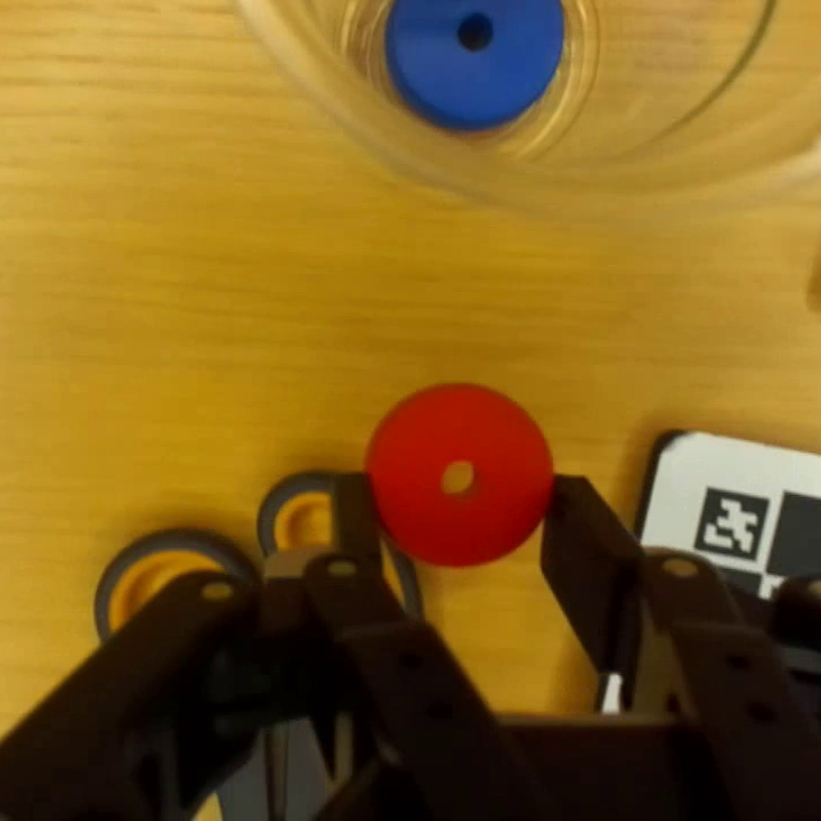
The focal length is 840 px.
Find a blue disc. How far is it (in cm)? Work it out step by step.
Location: (476, 49)
Edge pixels: (388, 64), (558, 64)
Size in pixels = 558 - 388 = 170 px
True size ~ 3.5 cm
Distance from the camera = focal length * true size / size in pixels = 840 * 3.5 / 170 = 17.3 cm
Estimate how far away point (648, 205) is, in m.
0.19
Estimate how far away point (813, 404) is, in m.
0.20
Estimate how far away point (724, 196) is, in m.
0.19
